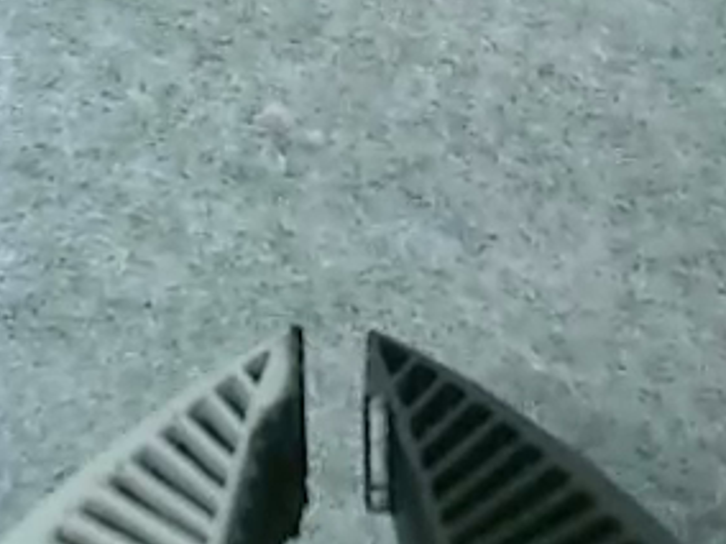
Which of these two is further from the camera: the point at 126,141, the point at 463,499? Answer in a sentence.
Given the point at 126,141 and the point at 463,499, the farther one from the lens is the point at 126,141.
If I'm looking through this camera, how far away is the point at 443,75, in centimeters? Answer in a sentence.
The estimated depth of the point at 443,75 from the camera is 24.0 centimeters.
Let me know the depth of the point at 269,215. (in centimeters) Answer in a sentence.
The point at 269,215 sits 22.4 centimeters from the camera.
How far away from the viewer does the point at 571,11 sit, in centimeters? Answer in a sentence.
In this image, the depth of the point at 571,11 is roughly 24.9 centimeters.
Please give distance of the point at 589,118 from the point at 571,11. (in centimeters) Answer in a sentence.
The point at 589,118 and the point at 571,11 sit about 2.6 centimeters from each other.
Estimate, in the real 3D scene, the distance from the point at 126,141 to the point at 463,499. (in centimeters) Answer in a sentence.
Measured point to point, the point at 126,141 and the point at 463,499 are 13.8 centimeters apart.
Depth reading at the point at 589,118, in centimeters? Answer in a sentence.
Seen from the camera, the point at 589,118 lies at a depth of 24.1 centimeters.
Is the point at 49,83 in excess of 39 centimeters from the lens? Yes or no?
no
